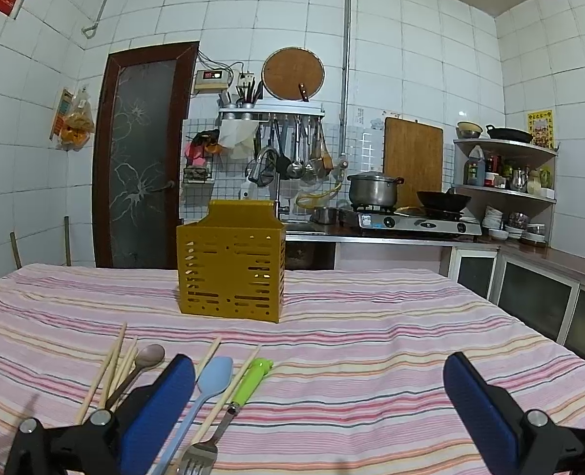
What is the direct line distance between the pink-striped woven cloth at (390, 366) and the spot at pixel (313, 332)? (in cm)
Approximately 11.4cm.
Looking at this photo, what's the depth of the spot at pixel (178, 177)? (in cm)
Approximately 168.2cm.
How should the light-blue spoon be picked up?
Grip it by its long handle and lift gently, so the utensils beside it aren't disturbed.
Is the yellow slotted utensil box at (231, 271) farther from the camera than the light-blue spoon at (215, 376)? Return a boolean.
True
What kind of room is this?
A kitchen with white tiled walls
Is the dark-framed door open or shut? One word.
Shut
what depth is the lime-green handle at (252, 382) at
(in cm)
Approximately 25.2cm.
